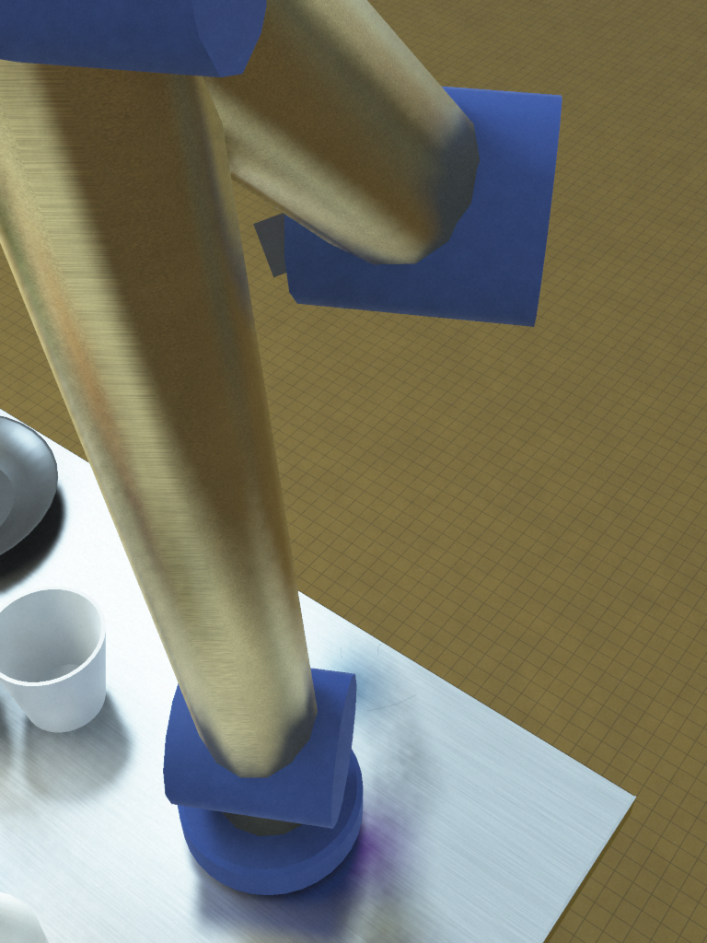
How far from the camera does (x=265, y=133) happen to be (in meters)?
0.356

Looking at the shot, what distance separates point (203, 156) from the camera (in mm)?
333

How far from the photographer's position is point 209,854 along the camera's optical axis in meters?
0.777

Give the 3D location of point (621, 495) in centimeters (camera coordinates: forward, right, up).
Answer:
(216.5, 49.6, -4.5)

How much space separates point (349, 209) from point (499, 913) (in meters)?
0.542

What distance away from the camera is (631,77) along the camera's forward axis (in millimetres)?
3246

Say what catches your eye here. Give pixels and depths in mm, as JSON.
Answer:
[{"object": "cup", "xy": [52, 650], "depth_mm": 905}]

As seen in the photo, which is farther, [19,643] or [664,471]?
[664,471]

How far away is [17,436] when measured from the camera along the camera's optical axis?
1.072m

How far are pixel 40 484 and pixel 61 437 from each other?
1.281 meters

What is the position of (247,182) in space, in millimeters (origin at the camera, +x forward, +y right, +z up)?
(397, -36, 98)

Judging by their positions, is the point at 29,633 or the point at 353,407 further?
the point at 353,407

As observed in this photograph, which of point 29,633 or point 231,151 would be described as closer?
point 231,151

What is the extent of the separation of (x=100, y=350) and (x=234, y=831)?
49.9 centimetres

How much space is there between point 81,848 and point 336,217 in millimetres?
559

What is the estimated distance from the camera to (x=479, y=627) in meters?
1.961

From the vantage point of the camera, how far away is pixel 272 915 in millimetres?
782

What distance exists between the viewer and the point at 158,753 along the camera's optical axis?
86.7 centimetres
